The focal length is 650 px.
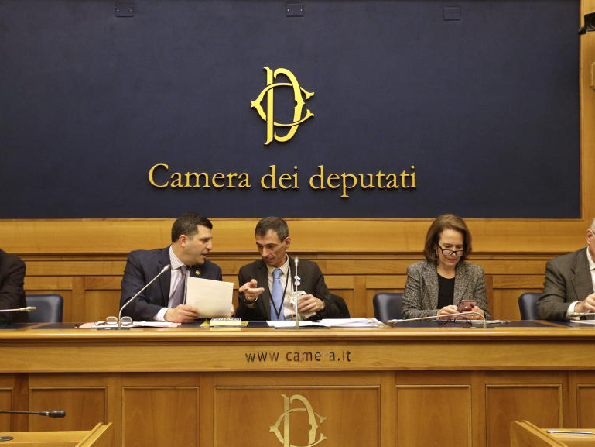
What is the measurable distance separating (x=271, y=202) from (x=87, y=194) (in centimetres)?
148

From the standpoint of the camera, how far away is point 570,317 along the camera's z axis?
3.80 m

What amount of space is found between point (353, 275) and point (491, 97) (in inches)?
72.5

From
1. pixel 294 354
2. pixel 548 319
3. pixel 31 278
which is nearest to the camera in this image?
pixel 294 354

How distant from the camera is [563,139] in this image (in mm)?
5329

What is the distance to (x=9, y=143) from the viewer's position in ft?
16.7

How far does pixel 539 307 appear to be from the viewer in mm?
3978

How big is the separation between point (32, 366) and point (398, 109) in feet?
11.4

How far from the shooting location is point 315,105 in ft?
17.3

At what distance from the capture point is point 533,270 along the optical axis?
5.23m

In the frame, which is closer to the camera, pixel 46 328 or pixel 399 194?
pixel 46 328

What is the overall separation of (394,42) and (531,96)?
1.20 metres

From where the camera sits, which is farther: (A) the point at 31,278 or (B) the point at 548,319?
(A) the point at 31,278

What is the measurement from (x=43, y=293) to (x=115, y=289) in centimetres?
58

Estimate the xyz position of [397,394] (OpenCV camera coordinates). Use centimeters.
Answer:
(48, 83, 313)

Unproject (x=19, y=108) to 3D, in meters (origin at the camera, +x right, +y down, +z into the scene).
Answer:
(-2.22, -0.92, 5.09)

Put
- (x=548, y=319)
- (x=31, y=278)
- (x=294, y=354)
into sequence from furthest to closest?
(x=31, y=278)
(x=548, y=319)
(x=294, y=354)

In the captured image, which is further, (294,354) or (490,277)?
(490,277)

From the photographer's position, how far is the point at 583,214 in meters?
5.27

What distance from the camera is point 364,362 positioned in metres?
3.12

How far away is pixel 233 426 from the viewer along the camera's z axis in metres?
3.04

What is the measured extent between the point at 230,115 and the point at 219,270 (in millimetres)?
1460

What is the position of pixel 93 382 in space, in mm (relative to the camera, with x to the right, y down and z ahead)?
(-978, 760, 3052)
